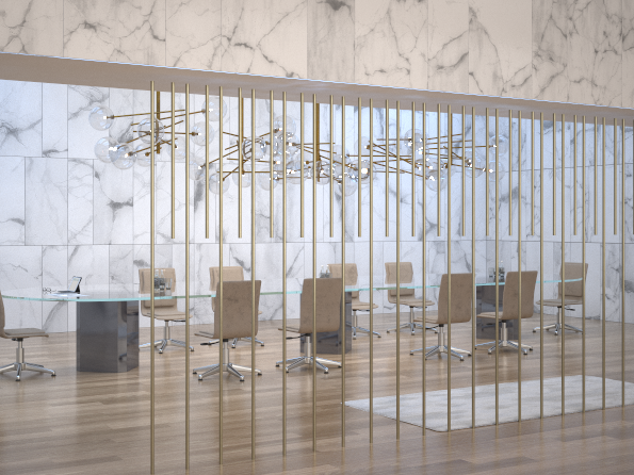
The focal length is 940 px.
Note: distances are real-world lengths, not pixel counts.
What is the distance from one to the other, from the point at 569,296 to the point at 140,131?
7253 mm

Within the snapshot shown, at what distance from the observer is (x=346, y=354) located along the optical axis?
1135 cm

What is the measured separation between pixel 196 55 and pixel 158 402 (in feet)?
11.9

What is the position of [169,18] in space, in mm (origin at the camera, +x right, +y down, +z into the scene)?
(-879, -1309, 5591)

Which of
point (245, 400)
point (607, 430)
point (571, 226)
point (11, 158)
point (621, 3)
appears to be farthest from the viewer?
point (571, 226)

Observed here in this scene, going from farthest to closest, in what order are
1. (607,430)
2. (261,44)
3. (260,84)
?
(607,430) > (260,84) > (261,44)

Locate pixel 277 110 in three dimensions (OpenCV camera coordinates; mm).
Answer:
(-642, -2063, 15270)

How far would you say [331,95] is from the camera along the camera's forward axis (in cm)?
655

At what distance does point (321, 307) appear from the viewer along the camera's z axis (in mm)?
9957

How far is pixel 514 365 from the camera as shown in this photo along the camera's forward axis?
1053 centimetres

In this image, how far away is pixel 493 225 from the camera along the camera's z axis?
17.6 m

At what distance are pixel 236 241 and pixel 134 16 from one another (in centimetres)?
951

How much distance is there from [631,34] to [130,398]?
17.2ft

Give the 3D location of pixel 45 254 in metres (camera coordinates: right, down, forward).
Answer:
(-3.86, 0.24, 13.22)

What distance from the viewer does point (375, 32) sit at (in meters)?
6.41

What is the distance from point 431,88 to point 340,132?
9.30 meters

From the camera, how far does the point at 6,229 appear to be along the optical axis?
42.4 ft

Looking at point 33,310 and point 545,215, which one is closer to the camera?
point 33,310

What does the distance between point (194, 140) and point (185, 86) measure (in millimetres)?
4846

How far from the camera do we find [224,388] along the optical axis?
894 centimetres

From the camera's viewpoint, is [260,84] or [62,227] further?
[62,227]

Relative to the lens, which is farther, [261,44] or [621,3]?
[621,3]

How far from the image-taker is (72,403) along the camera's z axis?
8.13 m
